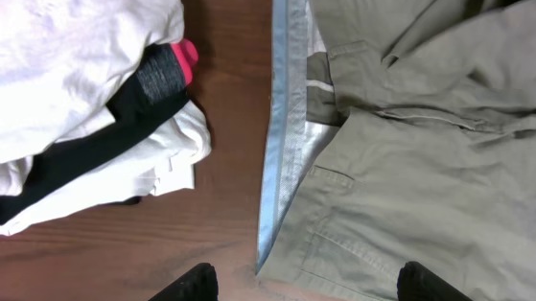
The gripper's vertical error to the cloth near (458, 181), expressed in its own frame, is 0.107 m down.
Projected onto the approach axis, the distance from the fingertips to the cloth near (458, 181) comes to 0.260 m.
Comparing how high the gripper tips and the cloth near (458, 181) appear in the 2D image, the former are lower.
